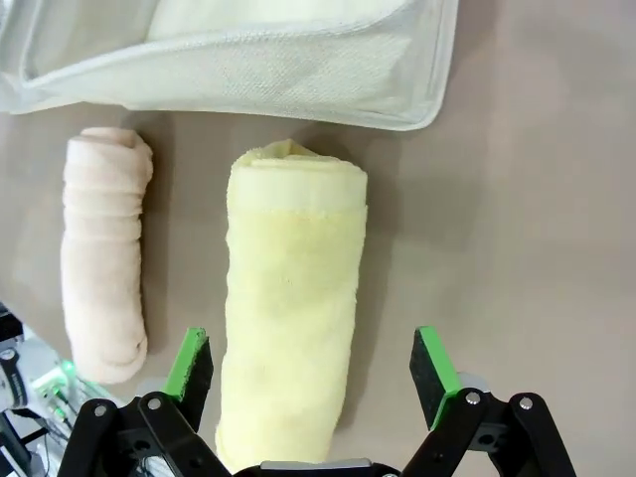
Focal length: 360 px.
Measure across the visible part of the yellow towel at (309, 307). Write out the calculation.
True span ≈ 7.2 cm
Endpoints: (226, 303), (355, 310)
Span in pixels = √((355 - 226)² + (310 - 303)²) = 129 px
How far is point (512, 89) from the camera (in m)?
0.184
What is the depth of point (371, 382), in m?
0.240
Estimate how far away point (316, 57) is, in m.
0.119
